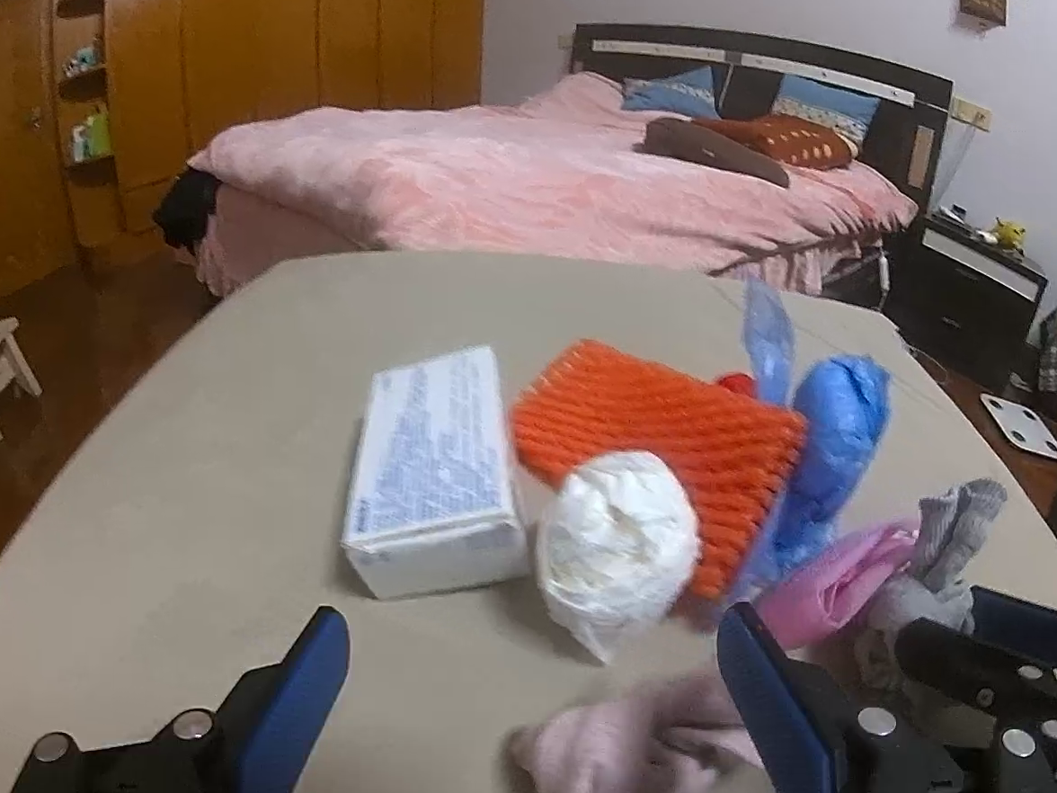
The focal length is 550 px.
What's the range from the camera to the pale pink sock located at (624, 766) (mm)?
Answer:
Approx. 115 mm
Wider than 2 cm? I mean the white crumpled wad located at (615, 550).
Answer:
Yes
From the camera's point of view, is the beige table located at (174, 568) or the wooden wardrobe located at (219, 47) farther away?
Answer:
The wooden wardrobe
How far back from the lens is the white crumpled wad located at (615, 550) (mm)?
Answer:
Approx. 152 mm
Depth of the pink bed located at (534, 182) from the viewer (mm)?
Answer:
Approx. 638 mm
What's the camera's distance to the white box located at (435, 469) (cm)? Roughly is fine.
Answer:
Approx. 18 cm
